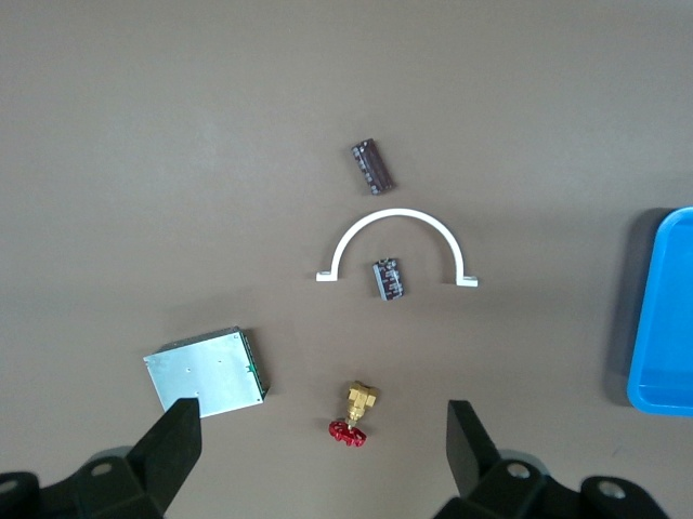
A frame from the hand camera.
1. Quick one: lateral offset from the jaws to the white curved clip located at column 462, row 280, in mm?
147 to the right
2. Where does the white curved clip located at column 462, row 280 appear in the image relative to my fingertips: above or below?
above
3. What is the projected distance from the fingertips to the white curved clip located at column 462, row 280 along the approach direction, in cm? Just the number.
35.0
